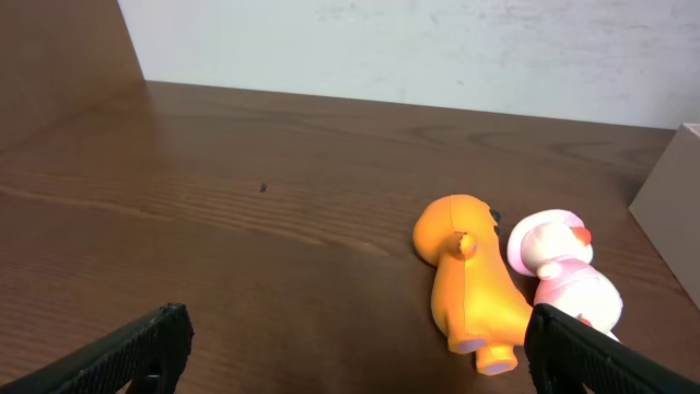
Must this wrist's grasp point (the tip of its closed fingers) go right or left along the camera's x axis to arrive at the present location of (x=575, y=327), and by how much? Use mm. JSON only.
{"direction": "right", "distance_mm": 50}

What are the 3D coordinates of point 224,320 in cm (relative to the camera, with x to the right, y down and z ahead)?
(-9.8, 9.3, 27.0)

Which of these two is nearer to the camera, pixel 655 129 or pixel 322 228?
pixel 322 228

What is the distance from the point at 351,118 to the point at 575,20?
0.338m

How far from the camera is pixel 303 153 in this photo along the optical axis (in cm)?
46.8

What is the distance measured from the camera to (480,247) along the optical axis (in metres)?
0.255

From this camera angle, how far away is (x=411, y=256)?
1.066ft

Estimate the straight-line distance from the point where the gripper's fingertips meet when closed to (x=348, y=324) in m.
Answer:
0.185

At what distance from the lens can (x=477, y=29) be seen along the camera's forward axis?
51.3 centimetres

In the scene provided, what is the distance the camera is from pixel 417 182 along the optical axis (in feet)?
1.379

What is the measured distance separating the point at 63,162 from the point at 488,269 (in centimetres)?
51.0

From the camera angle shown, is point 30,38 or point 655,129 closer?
point 30,38

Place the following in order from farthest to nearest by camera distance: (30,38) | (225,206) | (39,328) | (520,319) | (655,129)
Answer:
(655,129) → (30,38) → (225,206) → (39,328) → (520,319)

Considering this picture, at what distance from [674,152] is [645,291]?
0.426ft

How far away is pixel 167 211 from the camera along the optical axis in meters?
0.370

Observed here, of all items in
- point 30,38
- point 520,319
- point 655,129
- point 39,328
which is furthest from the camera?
point 655,129

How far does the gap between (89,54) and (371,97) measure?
46.3 cm

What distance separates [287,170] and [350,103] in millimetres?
221

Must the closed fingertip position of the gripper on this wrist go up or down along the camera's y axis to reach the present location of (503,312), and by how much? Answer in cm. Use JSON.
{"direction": "down", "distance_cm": 3.8}

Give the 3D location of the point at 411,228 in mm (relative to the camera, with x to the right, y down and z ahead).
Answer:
(59, 30, 356)

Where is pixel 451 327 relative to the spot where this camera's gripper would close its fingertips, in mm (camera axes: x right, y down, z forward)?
(64, 50, 132)

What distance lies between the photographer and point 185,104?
1.932ft

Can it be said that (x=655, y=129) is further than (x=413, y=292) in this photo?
Yes

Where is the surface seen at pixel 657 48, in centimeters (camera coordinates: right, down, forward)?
(41.8, -20.4, 48.2)

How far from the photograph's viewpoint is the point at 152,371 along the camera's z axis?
8.5 centimetres

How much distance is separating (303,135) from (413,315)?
1.047 feet

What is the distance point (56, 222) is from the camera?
35.5cm
